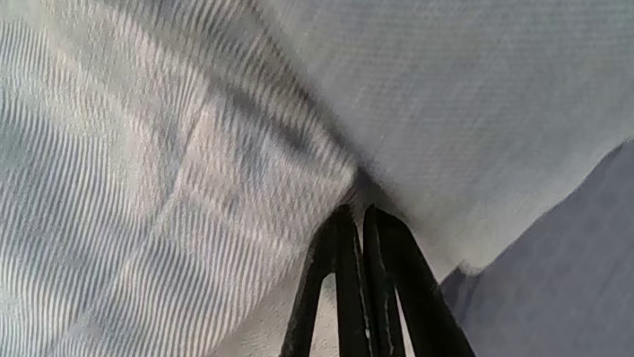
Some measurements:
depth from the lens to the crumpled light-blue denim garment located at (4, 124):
0.131 m.
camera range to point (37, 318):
0.132 m.
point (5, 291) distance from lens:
0.132 m.
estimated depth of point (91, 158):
0.129 m.
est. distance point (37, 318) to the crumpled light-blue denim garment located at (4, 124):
0.045 m.
